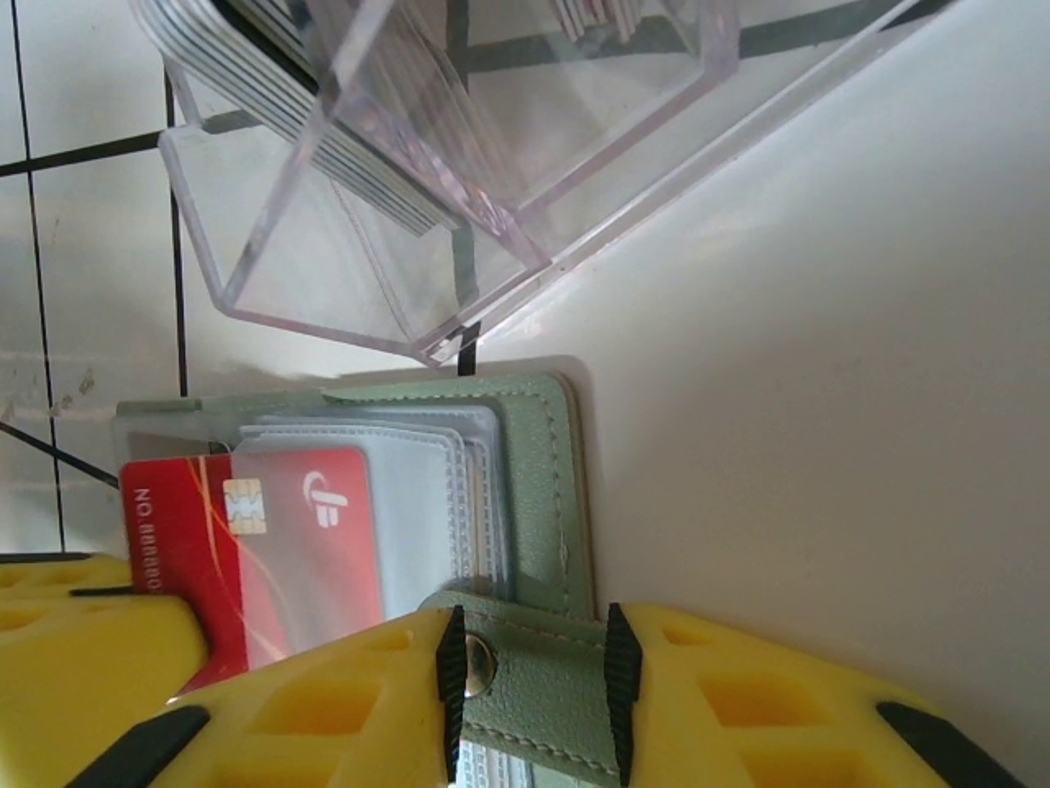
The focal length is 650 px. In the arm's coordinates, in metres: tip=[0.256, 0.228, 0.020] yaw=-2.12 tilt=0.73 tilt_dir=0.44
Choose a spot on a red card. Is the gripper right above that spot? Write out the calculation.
Red card: at (279, 526)
Where the gripper would land: (557, 628)
Error right in the image ≈ -0.059 m
Error up in the image ≈ 0.008 m
Image right, in the arm's axes = (cos(yaw), sin(yaw)) = (cos(-2.12), sin(-2.12)) = (-0.522, -0.853)
Image up, in the arm's axes = (-sin(yaw), cos(yaw)) = (0.853, -0.522)
Move = error right * image right + error up * image up = -0.059 * (-0.522, -0.853) + 0.008 * (0.853, -0.522) = (0.038, 0.046) m
Target = tip + move = (0.256, 0.228) + (0.038, 0.046) = (0.294, 0.274) m
Length of the move = sqrt(0.038^2 + 0.046^2) = 0.060 m
Lined up (within 0.02 m)? 0.060 >= 0.02, so no
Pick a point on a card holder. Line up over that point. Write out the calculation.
Card holder: at (532, 460)
Where the gripper would land: (557, 628)
Error right in the image ≈ -0.006 m
Error up in the image ≈ 0.025 m
Image right, in the arm's axes = (cos(yaw), sin(yaw)) = (cos(-2.12), sin(-2.12)) = (-0.522, -0.853)
Image up, in the arm's axes = (-sin(yaw), cos(yaw)) = (0.853, -0.522)
Move = error right * image right + error up * image up = -0.006 * (-0.522, -0.853) + 0.025 * (0.853, -0.522) = (0.024, -0.008) m
Target = tip + move = (0.256, 0.228) + (0.024, -0.008) = (0.280, 0.220) m
Length of the move = sqrt(0.024^2 + (-0.008)^2) = 0.025 m
Lined up already (within 0.02 m)? 0.025 >= 0.02, so no
